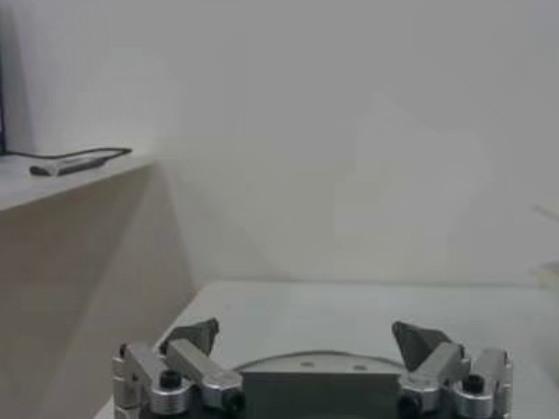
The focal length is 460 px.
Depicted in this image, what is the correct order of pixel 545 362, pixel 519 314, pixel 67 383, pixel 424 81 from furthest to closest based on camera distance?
pixel 67 383 > pixel 424 81 > pixel 519 314 > pixel 545 362

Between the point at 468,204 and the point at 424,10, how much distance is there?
276mm

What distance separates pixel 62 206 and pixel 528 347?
71.3 cm

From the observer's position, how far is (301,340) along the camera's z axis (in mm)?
550

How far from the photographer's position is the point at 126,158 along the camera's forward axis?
638mm

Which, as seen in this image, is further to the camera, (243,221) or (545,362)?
(243,221)

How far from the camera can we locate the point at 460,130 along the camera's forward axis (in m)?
0.64

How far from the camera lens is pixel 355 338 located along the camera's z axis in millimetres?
544

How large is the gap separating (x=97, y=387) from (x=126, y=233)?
30.3 cm

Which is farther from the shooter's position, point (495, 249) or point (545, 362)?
point (495, 249)

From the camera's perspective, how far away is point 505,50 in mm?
610

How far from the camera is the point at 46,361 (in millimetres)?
841

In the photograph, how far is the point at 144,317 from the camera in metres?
0.79

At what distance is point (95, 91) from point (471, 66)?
21.89 inches

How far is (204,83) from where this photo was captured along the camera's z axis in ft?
2.26

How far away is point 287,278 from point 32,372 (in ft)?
1.71

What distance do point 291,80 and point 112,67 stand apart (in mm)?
277

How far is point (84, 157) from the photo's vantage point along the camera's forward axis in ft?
2.06

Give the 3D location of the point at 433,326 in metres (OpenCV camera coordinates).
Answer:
(0.192, 0.145, 0.563)

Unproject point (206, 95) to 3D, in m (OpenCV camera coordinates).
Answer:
(-0.109, -0.169, 0.691)

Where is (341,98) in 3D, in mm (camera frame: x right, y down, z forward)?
(89, -158, 658)

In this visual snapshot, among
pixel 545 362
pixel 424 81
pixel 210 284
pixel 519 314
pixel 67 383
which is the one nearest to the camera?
pixel 545 362

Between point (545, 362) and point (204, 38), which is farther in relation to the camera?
point (204, 38)
